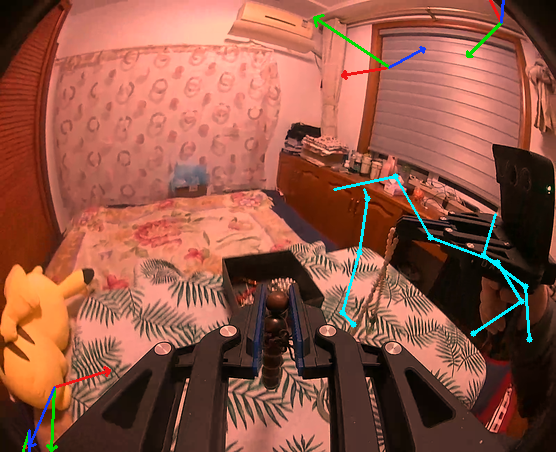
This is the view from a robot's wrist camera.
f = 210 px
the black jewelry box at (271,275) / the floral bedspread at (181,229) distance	818 millimetres
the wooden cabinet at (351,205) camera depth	1530 millimetres
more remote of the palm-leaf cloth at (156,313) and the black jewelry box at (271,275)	the black jewelry box
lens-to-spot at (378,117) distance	1601 millimetres
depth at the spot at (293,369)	251 millimetres
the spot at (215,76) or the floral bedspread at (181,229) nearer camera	the floral bedspread at (181,229)
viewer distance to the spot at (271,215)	1321 millimetres
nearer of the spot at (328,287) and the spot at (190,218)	the spot at (328,287)
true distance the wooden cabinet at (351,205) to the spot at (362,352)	1575 millimetres
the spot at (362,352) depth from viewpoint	69 millimetres
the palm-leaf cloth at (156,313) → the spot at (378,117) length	2124 millimetres
